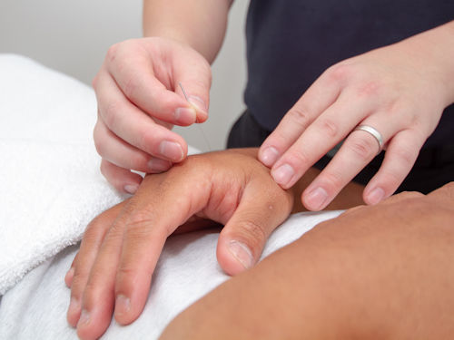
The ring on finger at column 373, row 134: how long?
2.0 cm
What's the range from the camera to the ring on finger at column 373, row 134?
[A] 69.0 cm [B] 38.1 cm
[B] 38.1 cm
